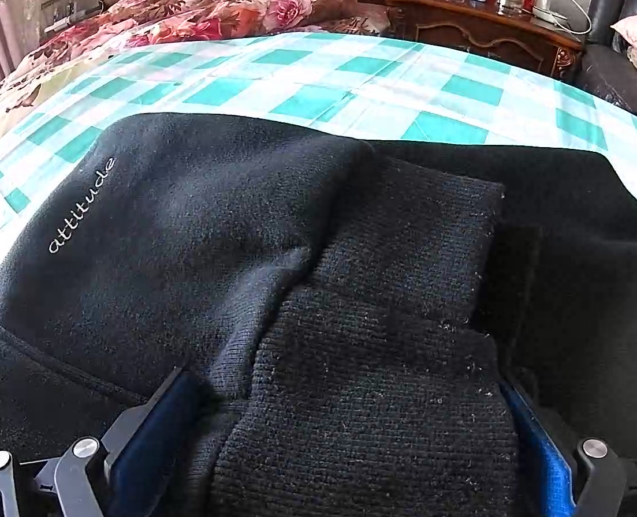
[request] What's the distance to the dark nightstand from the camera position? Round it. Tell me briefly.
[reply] About 72 centimeters from the camera.
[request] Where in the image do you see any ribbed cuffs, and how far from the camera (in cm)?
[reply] (375, 415), 7 centimeters
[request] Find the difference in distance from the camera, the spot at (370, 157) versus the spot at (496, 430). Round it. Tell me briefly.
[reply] About 5 centimeters further away.
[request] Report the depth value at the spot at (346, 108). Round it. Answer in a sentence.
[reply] The depth is 27 centimeters.
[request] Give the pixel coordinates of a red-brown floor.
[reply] The camera can't see the red-brown floor from here.
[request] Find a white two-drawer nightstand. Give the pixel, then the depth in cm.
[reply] This photo doesn't show any white two-drawer nightstand.
